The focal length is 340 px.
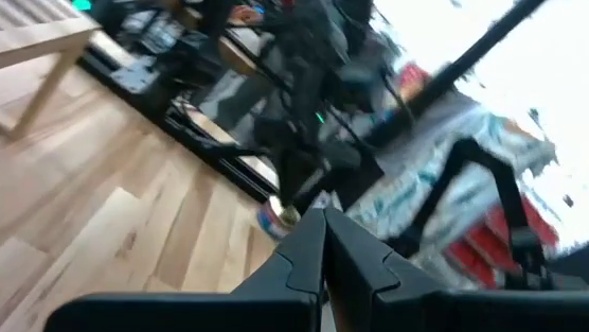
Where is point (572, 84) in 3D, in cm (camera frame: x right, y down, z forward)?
(275.3, -80.7, 335.7)

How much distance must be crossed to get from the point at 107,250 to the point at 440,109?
3.689 meters

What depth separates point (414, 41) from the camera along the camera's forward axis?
4619 mm

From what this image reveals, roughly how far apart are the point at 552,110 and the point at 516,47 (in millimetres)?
794

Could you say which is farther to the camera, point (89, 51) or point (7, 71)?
point (89, 51)

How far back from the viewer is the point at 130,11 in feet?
6.765

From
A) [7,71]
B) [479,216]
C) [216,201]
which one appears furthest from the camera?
[479,216]

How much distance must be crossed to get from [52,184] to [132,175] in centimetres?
11.7

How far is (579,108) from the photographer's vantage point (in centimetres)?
342.0

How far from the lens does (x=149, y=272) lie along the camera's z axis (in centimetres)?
40.7

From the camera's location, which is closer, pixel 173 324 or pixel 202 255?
pixel 173 324

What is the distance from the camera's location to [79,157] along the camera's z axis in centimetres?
45.0

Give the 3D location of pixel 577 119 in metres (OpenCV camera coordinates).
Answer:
(2.921, -0.480, 3.496)

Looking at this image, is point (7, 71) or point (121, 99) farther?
point (121, 99)

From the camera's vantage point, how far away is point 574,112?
137.28 inches

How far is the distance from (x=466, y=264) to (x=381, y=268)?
516.0cm

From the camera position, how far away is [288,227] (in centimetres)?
66.9

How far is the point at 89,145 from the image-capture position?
1.566 ft

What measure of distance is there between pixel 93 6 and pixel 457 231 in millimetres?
2581

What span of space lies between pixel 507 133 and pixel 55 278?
300.6 centimetres

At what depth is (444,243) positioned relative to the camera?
2551 mm

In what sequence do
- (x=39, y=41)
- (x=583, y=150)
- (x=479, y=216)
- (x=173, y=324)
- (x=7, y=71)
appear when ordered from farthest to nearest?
(x=583, y=150) → (x=479, y=216) → (x=7, y=71) → (x=39, y=41) → (x=173, y=324)

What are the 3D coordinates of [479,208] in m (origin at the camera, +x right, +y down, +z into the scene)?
(1.305, 0.299, 2.409)
